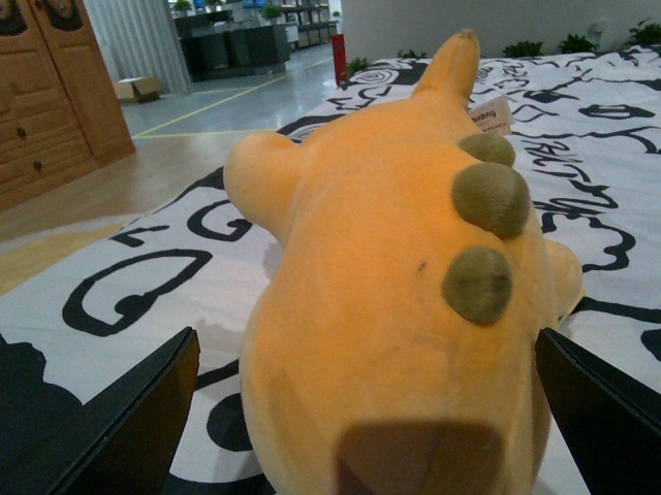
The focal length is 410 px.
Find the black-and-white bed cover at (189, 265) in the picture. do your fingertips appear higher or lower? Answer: In the picture, the fingertips appear lower than the black-and-white bed cover at (189, 265).
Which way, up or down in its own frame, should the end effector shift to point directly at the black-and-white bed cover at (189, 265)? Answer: The gripper should go down.
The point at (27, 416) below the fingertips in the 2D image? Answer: Yep.
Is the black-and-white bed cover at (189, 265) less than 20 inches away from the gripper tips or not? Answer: Yep
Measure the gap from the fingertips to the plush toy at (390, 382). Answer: I estimate 0.4 inches.
